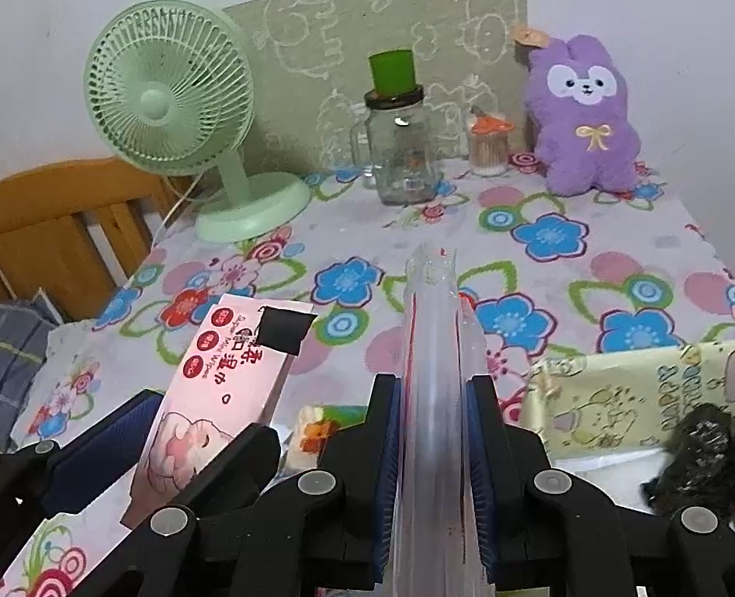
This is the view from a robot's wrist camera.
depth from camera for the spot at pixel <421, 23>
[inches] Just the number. 22.5
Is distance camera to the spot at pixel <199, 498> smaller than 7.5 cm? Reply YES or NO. NO.
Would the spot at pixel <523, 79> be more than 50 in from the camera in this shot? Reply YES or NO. NO.
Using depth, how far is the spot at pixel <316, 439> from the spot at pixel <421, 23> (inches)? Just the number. 21.4
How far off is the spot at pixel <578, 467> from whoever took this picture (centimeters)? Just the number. 25.7
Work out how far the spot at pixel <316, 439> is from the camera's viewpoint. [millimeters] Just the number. 317
